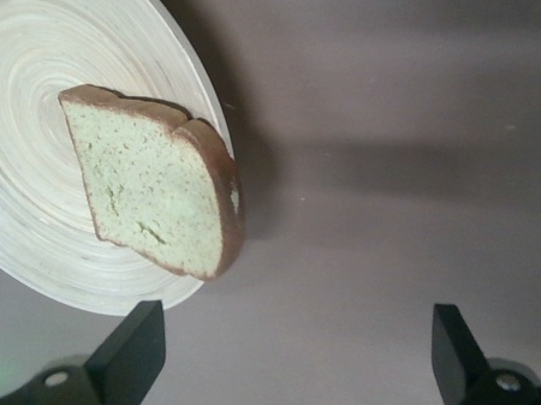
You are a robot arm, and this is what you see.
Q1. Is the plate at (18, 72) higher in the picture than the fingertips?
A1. Yes

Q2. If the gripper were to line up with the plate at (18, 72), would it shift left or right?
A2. Left

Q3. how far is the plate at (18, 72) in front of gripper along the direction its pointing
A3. 0.180 m

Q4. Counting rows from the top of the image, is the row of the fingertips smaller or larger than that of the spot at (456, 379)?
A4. Smaller

